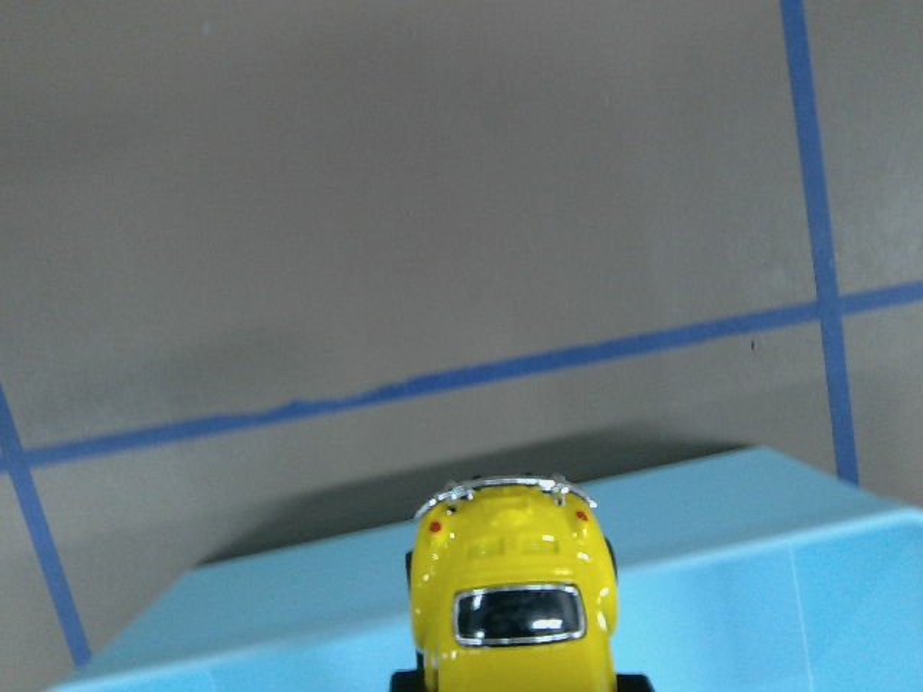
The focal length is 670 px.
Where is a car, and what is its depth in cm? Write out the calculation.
Pixel: (511, 562)
Opposite edges: (408, 583), (616, 583)
Span in pixels = 616 - 408 = 208 px
Real span ≈ 4.4 cm
Depth = focal length * real span / span in pixels = 670 * 4.4 / 208 = 14.2 cm
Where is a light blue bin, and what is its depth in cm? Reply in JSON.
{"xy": [770, 577], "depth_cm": 33.2}
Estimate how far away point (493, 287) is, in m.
0.308
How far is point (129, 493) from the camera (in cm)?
32.2
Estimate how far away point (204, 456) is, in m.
0.320
